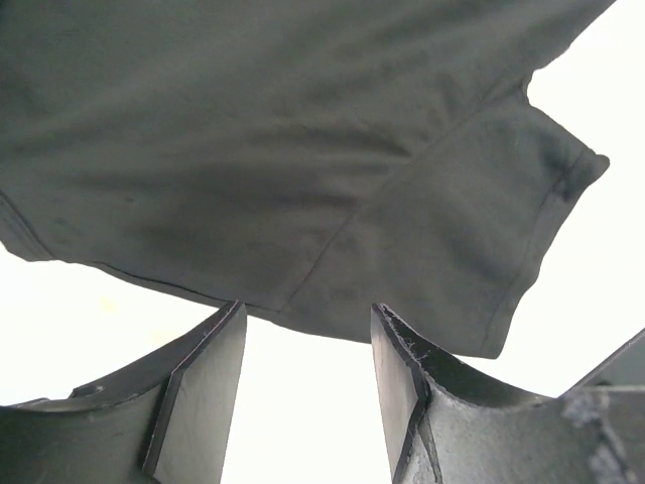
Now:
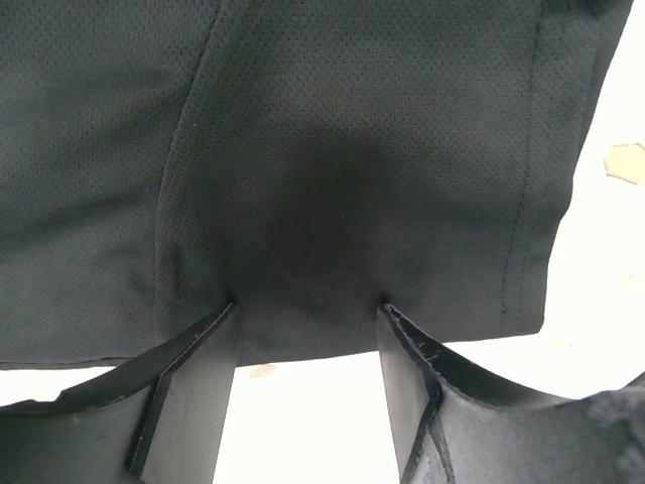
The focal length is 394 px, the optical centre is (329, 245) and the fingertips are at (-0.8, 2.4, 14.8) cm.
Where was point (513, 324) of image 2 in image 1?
[487, 348]
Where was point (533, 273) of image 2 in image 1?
[505, 318]
